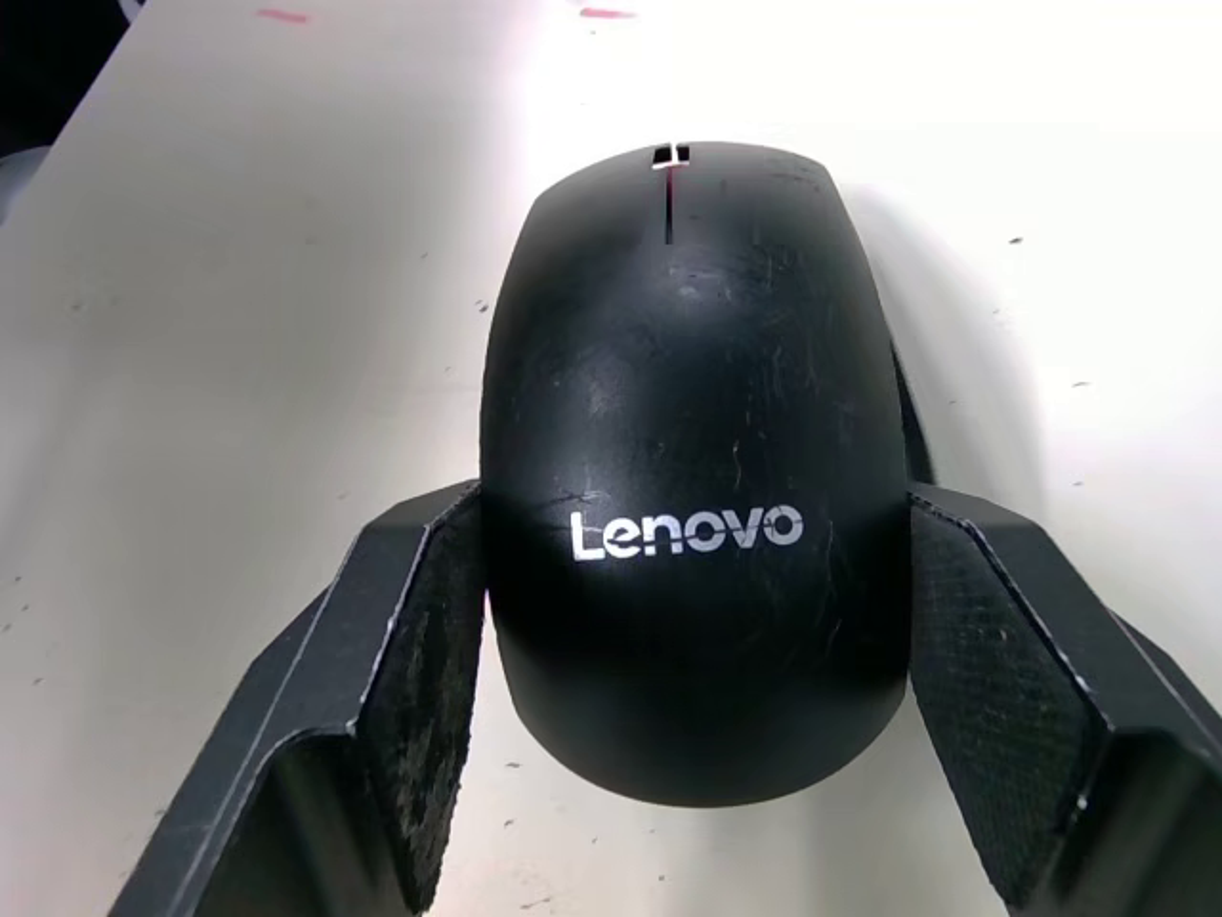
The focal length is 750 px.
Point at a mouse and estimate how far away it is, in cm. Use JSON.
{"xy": [694, 476], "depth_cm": 8.4}
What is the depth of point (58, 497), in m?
0.157
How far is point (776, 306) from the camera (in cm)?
9.4
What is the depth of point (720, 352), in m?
0.090
